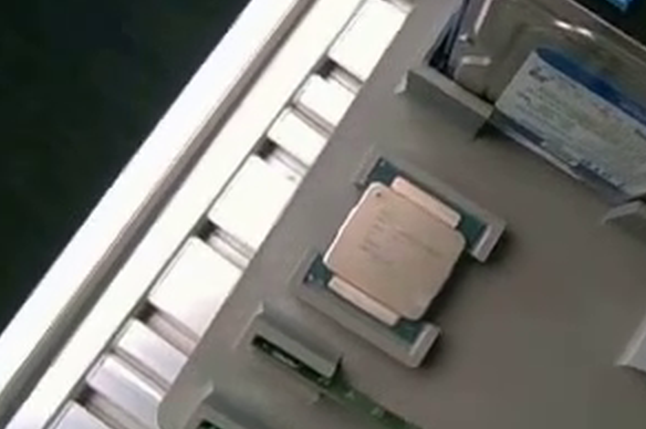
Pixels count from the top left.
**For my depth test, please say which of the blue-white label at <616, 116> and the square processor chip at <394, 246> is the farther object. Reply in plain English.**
In this photo, of the blue-white label at <616, 116> and the square processor chip at <394, 246>, the more distant one is the square processor chip.

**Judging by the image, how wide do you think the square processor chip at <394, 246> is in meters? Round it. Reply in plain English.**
Measured across, the square processor chip at <394, 246> comes to 0.04 metres.

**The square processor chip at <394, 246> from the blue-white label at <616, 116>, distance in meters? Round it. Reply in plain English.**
The real-world distance between the square processor chip at <394, 246> and the blue-white label at <616, 116> is approximately 0.11 metres.

